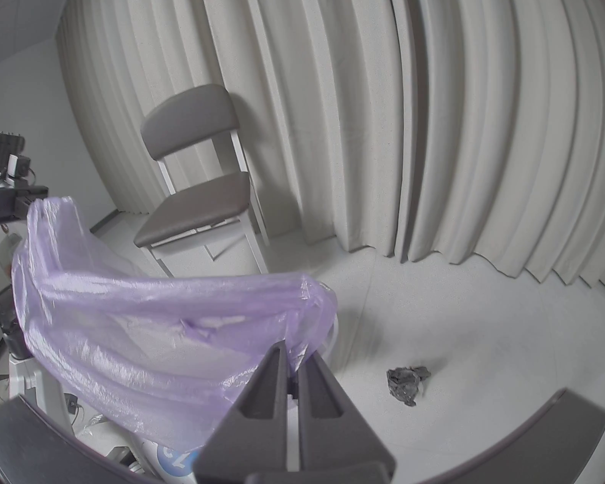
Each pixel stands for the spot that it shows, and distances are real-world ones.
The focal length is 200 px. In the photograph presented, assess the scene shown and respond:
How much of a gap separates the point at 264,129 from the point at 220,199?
0.421m

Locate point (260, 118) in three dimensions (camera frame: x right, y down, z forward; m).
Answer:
(-0.172, -0.516, 0.730)

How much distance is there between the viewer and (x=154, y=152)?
62.4cm

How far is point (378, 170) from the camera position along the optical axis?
676 millimetres

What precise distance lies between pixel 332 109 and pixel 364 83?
140 mm

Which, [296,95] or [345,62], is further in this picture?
[296,95]

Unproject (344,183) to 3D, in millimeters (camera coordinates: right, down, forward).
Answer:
(157, -216, 709)

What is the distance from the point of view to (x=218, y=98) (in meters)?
0.592

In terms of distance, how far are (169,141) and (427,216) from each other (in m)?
1.030

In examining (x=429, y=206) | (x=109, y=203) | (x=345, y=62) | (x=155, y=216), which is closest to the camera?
(x=345, y=62)

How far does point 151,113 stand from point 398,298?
119.2 centimetres

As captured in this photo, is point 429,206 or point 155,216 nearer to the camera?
point 155,216

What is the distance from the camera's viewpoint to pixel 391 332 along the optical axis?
59.6 centimetres

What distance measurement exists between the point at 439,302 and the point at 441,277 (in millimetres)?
127

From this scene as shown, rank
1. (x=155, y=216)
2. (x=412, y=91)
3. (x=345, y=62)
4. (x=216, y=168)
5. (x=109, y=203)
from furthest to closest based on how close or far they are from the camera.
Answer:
1. (x=109, y=203)
2. (x=216, y=168)
3. (x=155, y=216)
4. (x=345, y=62)
5. (x=412, y=91)

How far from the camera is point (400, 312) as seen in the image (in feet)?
2.121

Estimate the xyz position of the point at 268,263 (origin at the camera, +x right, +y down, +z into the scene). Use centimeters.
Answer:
(-16.8, 10.5, 95.6)

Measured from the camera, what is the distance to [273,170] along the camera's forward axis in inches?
34.67

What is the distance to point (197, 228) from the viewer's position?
486mm

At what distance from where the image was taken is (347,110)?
556 millimetres

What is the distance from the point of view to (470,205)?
22.81 inches

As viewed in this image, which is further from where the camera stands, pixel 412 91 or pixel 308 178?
pixel 308 178

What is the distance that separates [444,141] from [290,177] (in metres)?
0.655
